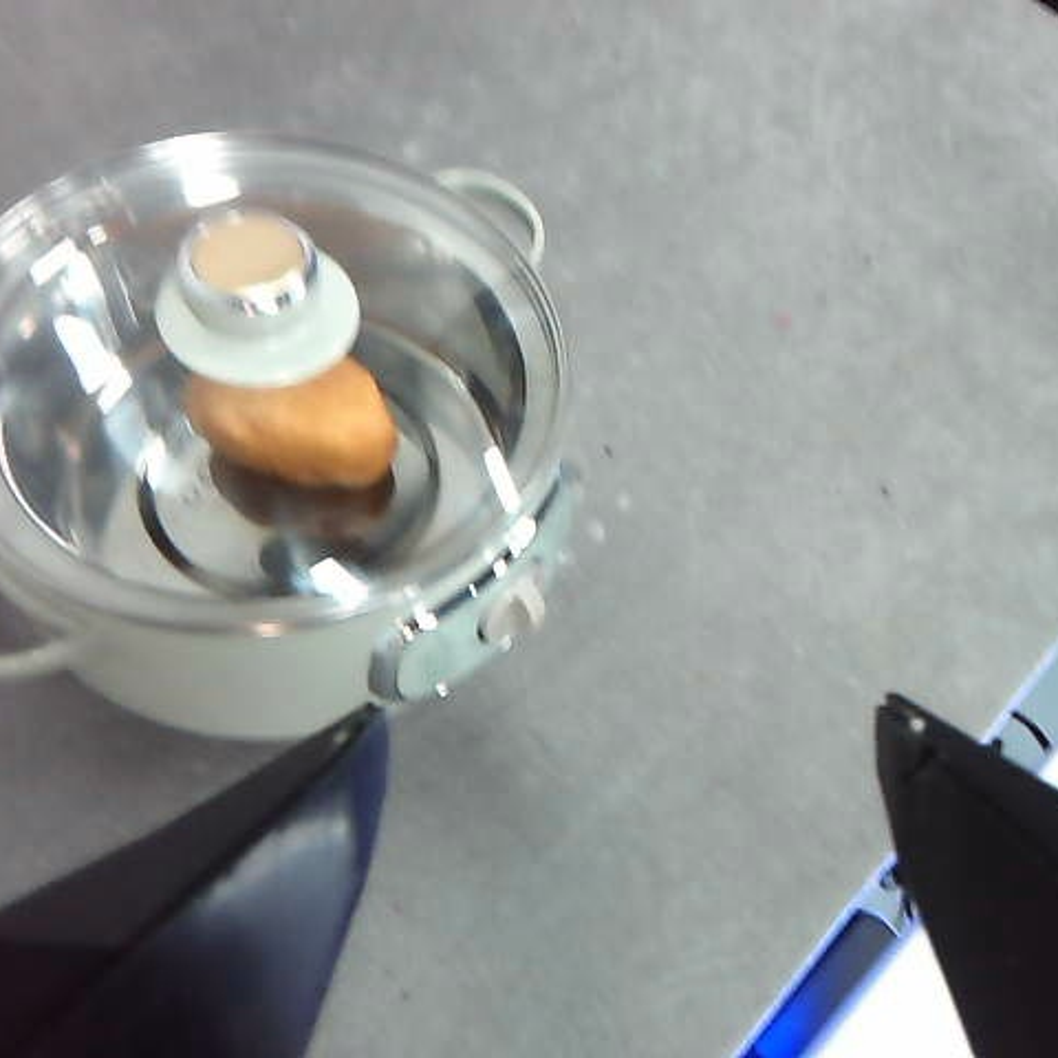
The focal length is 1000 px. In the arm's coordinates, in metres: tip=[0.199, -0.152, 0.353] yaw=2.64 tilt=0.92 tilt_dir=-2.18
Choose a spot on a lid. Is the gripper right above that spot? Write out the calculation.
Lid: pixel (241, 373)
Spot straight below the gripper: (517, 1024)
Gap right in the picture ≈ -0.115 m
Gap up in the picture ≈ 0.188 m
Picture right, in the arm's axes = (cos(yaw), sin(yaw)) = (cos(2.64), sin(2.64)) = (-0.877, 0.481)
Picture up, in the arm's axes = (-sin(yaw), cos(yaw)) = (-0.481, -0.877)
Move = gap right · picture right + gap up · picture up = -0.115 · (-0.877, 0.481) + 0.188 · (-0.481, -0.877) = (0.010, -0.220) m
Goal = tip + move = (0.199, -0.152) + (0.010, -0.220) = (0.209, -0.372) m
Length of the move = √(0.010² + (-0.220)²) = 0.220 m
Lined up (within 0.02 m)? 0.220 ≥ 0.02, so no
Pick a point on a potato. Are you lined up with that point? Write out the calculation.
Potato: pixel (292, 424)
Spot straight below the gripper: (517, 1024)
Gap right in the picture ≈ -0.110 m
Gap up in the picture ≈ 0.210 m
Picture right, in the arm's axes = (cos(yaw), sin(yaw)) = (cos(2.64), sin(2.64)) = (-0.877, 0.481)
Picture up, in the arm's axes = (-sin(yaw), cos(yaw)) = (-0.481, -0.877)
Move = gap right · picture right + gap up · picture up = -0.110 · (-0.877, 0.481) + 0.210 · (-0.481, -0.877) = (-0.005, -0.237) m
Goal = tip + move = (0.199, -0.152) + (-0.005, -0.237) = (0.194, -0.389) m
Length of the move = √((-0.005)² + (-0.237)²) = 0.237 m
Lined up (within 0.02 m)? 0.237 ≥ 0.02, so no
